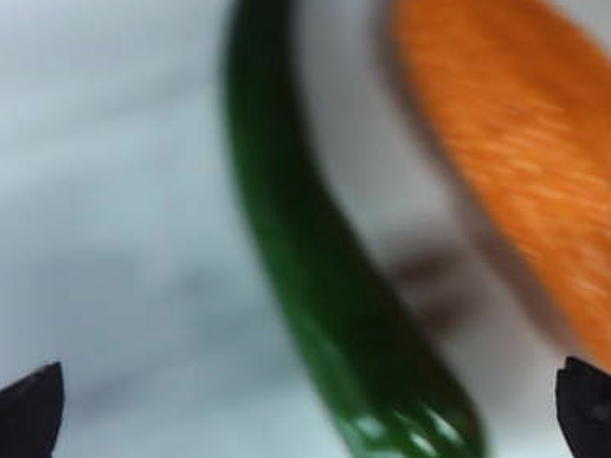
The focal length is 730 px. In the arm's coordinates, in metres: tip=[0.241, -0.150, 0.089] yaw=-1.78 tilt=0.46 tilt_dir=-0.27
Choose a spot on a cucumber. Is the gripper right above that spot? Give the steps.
Cucumber: at (334, 270)
Where the gripper would land: (310, 374)
Gap right in the picture ≈ 0.005 m
Gap up in the picture ≈ 0.023 m
Picture right, in the arm's axes = (cos(yaw), sin(yaw)) = (cos(-1.78), sin(-1.78)) = (-0.208, -0.978)
Picture up, in the arm's axes = (-sin(yaw), cos(yaw)) = (0.978, -0.208)
Move = gap right * picture right + gap up * picture up = 0.005 * (-0.208, -0.978) + 0.023 * (0.978, -0.208) = (0.021, -0.010) m
Goal = tip + move = (0.241, -0.150) + (0.021, -0.010) = (0.262, -0.160) m
Distance to move = sqrt(0.021^2 + (-0.010)^2) = 0.023 m
Lined up (within 0.02 m)? 0.023 >= 0.02, so no
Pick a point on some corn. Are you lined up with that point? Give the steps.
Corn: at (594, 220)
Where the gripper would land: (310, 374)
Gap right in the picture ≈ 0.062 m
Gap up in the picture ≈ 0.033 m
Picture right, in the arm's axes = (cos(yaw), sin(yaw)) = (cos(-1.78), sin(-1.78)) = (-0.208, -0.978)
Picture up, in the arm's axes = (-sin(yaw), cos(yaw)) = (0.978, -0.208)
Move = gap right * picture right + gap up * picture up = 0.062 * (-0.208, -0.978) + 0.033 * (0.978, -0.208) = (0.019, -0.067) m
Goal = tip + move = (0.241, -0.150) + (0.019, -0.067) = (0.260, -0.217) m
Distance to move = sqrt(0.019^2 + (-0.067)^2) = 0.070 m
Lined up (within 0.02 m)? 0.070 >= 0.02, so no
